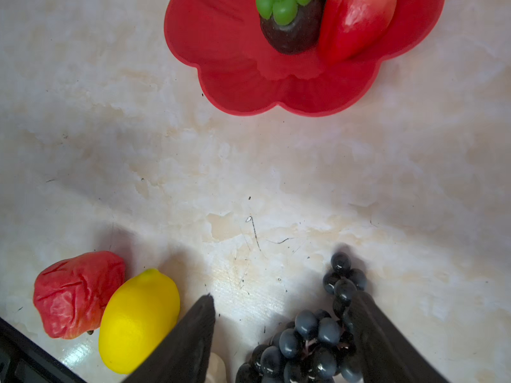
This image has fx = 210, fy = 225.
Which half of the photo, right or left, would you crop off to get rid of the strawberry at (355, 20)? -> right
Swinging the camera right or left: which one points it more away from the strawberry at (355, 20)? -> left
